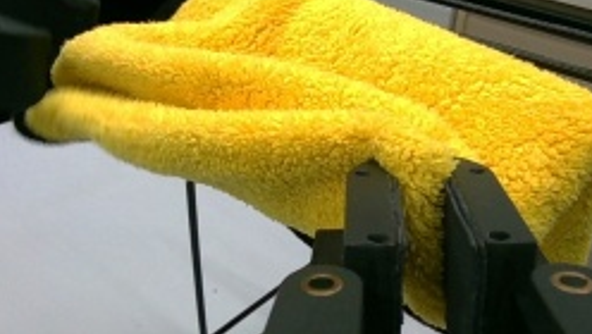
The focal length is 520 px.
Less than 50 millimetres between the lens and the surface at (438, 285)? Answer yes or no.
No
which is deeper the surface at (368, 36) or the surface at (528, 189)
Answer in a sentence.
Of the pair the surface at (368, 36) and the surface at (528, 189), the one farther out is the surface at (368, 36).
Has the surface at (290, 96) got more than 170 millimetres of space between it and the camera? Answer yes or no.
No
The surface at (194, 308) or the surface at (383, 230), farther from camera? Answer in a sentence.
As for the surface at (194, 308) and the surface at (383, 230), the farther away is the surface at (194, 308).
